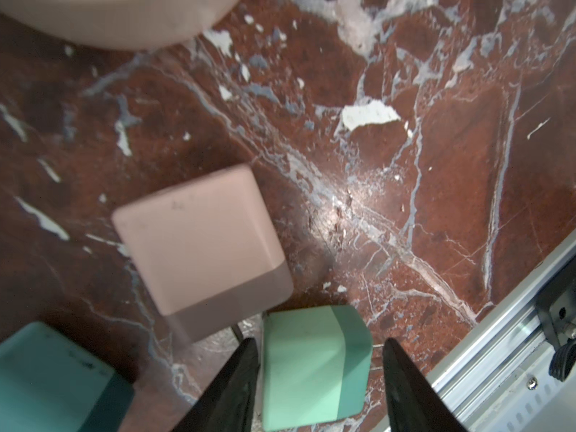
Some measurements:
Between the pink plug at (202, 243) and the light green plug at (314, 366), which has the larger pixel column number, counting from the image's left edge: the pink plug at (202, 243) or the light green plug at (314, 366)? the light green plug
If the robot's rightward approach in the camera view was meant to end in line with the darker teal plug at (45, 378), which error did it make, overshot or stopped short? overshot
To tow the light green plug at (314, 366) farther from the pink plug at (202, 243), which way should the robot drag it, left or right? right
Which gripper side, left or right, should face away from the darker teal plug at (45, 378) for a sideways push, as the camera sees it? right
